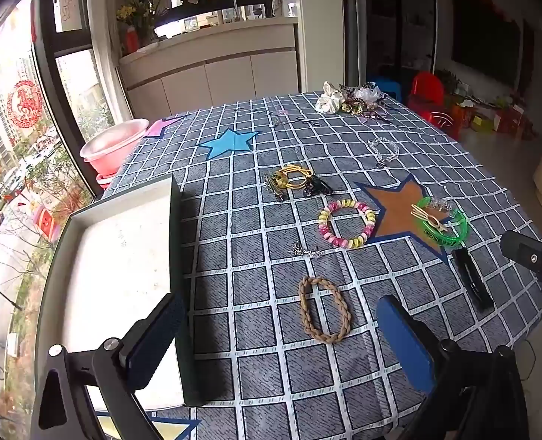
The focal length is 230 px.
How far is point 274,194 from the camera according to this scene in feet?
0.95

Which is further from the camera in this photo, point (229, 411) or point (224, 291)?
point (224, 291)

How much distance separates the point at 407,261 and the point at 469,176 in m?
0.27

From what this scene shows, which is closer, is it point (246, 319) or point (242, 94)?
point (246, 319)

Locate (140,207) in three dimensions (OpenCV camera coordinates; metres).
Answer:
(-0.198, -0.021, 0.308)

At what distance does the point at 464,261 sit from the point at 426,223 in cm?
6.5

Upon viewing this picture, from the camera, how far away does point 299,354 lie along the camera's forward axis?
160 mm

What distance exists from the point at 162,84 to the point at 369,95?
1.28 m

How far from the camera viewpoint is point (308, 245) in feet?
0.77

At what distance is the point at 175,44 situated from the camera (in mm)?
996

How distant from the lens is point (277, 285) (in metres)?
0.21

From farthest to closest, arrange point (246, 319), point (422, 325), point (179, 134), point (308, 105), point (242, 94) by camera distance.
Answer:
point (242, 94), point (308, 105), point (179, 134), point (246, 319), point (422, 325)

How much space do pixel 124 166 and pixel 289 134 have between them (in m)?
0.36

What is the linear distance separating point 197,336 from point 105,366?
141 mm

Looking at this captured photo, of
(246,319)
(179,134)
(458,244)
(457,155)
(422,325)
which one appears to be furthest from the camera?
(179,134)

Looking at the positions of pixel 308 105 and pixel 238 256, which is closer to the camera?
pixel 238 256

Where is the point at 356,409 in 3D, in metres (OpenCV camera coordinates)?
(0.063, 0.142, 0.120)

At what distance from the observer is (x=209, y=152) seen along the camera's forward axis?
0.40m

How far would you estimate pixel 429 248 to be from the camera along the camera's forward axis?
0.21 metres

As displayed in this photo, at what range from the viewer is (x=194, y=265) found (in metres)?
0.23

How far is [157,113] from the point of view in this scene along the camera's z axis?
1294mm

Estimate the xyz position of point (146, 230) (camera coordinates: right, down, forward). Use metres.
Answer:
(-0.164, 0.013, 0.272)

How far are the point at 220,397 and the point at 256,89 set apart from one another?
1.55 m
